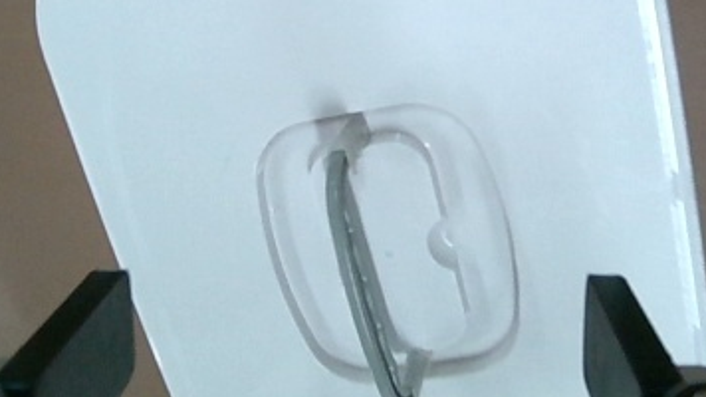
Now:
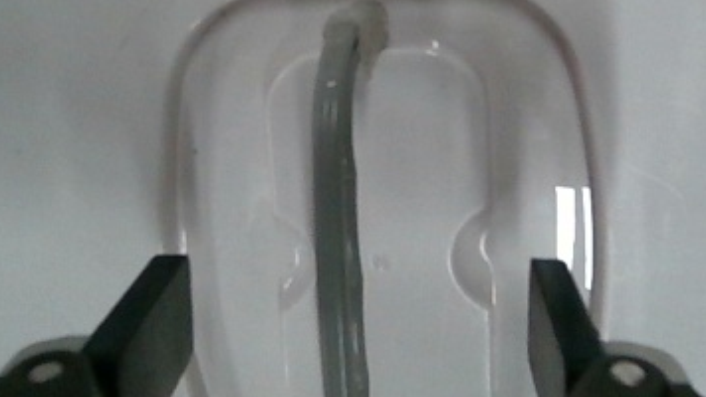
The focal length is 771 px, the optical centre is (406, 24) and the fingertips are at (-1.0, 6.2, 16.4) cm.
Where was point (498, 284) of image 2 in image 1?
[458, 256]
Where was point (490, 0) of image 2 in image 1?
[423, 110]
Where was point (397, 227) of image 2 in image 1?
[394, 235]
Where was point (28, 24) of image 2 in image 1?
[172, 160]
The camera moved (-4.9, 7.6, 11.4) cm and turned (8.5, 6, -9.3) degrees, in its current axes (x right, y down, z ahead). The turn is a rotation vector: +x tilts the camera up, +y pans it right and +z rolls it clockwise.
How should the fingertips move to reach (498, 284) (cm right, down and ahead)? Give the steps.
Match in image 1: (458, 256)
Lens distortion: small
Corrected for the turn = (458, 256) rotated by (-8.5, -6, 9.3) degrees = (328, 387)
Shift in x = 328 - 498 = -170 px
Pixels from centre = 328 - 406 = -78 px
Depth = (focal length * move right - pixels from centre * move ahead) / shift = (771 * (-4.9) - (-78) * 11.4) / (-170) = (-3777.9 - (-889.2)) / (-170) = -2888.7 / (-170) = 17.0 cm
Right of the camera = (x - centre x) * depth / focal length = (498 - 406) * 17.0 / 771 = 2.0 cm
Down from the camera = (y - centre y) * depth / focal length = (284 - 24) * 17.0 / 771 = 5.7 cm
Offset = (right, down, depth) - fingertips = (2.0, 5.7, 17.0) - (-1.0, 6.2, 16.4) = (3.0, -0.5, 0.6) cm
Between the fingers? maybe
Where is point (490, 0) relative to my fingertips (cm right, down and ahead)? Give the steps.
Match in image 1: (423, 110)
Lens distortion: small
Corrected for the turn = (423, 110) rotated by (-8.5, -6, 9.3) degrees = (318, 224)
Shift in y = 224 - 0 = 224 px
Pixels from centre = 224 - 24 = 200 px
Depth = (focal length * move down - pixels from centre * move ahead) / shift = (771 * 7.6 - 200 * 11.4) / 224 = (5859.6 - 2280) / 224 = 3579.6 / 224 = 16.0 cm
Right of the camera = (x - centre x) * depth / focal length = (490 - 406) * 16.0 / 771 = 1.7 cm
Down from the camera = (y - centre y) * depth / focal length = (0 - 24) * 16.0 / 771 = -0.5 cm
Offset = (right, down, depth) - fingertips = (1.7, -0.5, 16.0) - (-1.0, 6.2, 16.4) = (2.7, -6.7, -0.4) cm
Between the fingers? no
